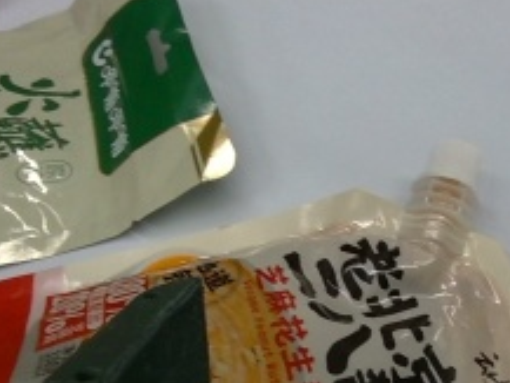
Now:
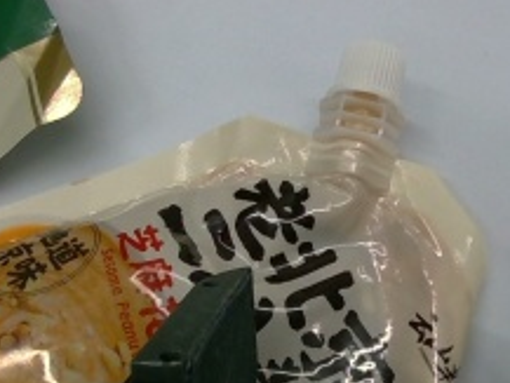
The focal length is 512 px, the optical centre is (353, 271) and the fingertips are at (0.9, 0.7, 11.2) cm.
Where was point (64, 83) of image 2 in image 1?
[220, 151]
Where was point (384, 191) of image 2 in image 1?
[459, 256]
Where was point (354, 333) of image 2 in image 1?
[430, 362]
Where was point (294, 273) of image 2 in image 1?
[385, 311]
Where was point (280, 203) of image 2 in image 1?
[377, 257]
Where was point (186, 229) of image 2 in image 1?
[303, 270]
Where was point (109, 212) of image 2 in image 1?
[241, 252]
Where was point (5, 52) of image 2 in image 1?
[175, 122]
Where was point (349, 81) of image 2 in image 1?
[436, 169]
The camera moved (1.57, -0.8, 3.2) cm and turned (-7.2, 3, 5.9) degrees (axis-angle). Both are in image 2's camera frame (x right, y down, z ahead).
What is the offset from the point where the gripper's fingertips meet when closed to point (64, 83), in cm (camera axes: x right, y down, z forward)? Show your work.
Match in image 1: (220, 151)
Lens distortion: small
Without the rotation = (220, 151) rotated by (7.2, -3, -5.9) degrees = (170, 95)
Shift in x = 170 - 64 = 106 px
Pixels from centre = 170 - 353 = -183 px
Depth = (focal length * move right - pixels from centre * move ahead) / shift = (512 * 1.57 - (-183) * 3.2) / 106 = (803.84 - (-585.6)) / 106 = 1389.44 / 106 = 13.1 cm
Right of the camera = (x - centre x) * depth / focal length = (64 - 353) * 13.1 / 512 = -7.4 cm
Down from the camera = (y - centre y) * depth / focal length = (83 - 271) * 13.1 / 512 = -4.8 cm
Offset = (right, down, depth) - fingertips = (-7.4, -4.8, 13.1) - (0.9, 0.7, 11.2) = (-8.3, -5.5, 1.9) cm
Between the fingers? no
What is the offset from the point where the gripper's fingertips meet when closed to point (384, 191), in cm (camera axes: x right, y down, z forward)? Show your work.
Match in image 1: (459, 256)
Lens distortion: small
Without the rotation = (459, 256) rotated by (7.2, -3, -5.9) degrees = (427, 182)
Shift in x = 427 - 384 = 43 px
Pixels from centre = 427 - 353 = 74 px
Depth = (focal length * move right - pixels from centre * move ahead) / shift = (512 * 1.57 - 74 * 3.2) / 43 = (803.84 - 236.8) / 43 = 567.04 / 43 = 13.2 cm
Right of the camera = (x - centre x) * depth / focal length = (384 - 353) * 13.2 / 512 = 0.8 cm
Down from the camera = (y - centre y) * depth / focal length = (191 - 271) * 13.2 / 512 = -2.1 cm
Offset = (right, down, depth) - fingertips = (0.8, -2.1, 13.2) - (0.9, 0.7, 11.2) = (-0.1, -2.8, 2.0) cm
Between the fingers? no
